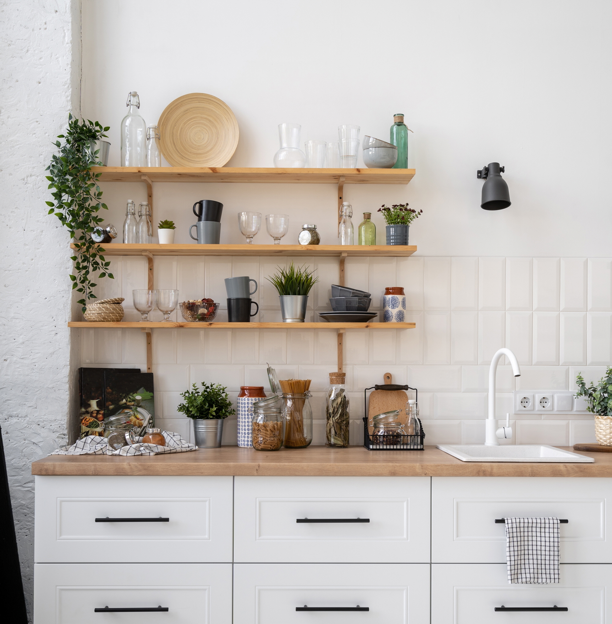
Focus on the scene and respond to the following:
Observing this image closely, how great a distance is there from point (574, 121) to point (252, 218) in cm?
150

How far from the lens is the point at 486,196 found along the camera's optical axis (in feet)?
7.34

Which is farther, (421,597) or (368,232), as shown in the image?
(368,232)

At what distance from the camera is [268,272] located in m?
2.33

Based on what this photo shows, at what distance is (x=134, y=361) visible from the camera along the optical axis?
2.29 meters

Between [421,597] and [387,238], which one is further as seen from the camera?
[387,238]

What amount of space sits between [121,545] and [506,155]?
2.19m

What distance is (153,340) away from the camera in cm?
230

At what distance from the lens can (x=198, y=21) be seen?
2.35m

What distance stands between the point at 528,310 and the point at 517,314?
0.05 metres

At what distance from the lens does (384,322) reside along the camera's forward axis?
2174 millimetres

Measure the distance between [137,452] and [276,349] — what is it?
708mm

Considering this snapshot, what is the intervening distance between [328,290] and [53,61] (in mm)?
1486

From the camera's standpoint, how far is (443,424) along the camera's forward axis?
2303 mm

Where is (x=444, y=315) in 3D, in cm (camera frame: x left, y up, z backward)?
(-61, -2, -234)

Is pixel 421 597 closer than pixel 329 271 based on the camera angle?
Yes

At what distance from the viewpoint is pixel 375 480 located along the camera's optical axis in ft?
5.82

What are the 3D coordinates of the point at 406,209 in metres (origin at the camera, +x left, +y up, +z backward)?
(-0.41, 0.42, -2.20)

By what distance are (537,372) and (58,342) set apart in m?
2.03

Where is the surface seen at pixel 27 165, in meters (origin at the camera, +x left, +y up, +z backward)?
(1.14, 0.60, -2.18)

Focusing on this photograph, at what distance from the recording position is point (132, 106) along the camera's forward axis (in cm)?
227
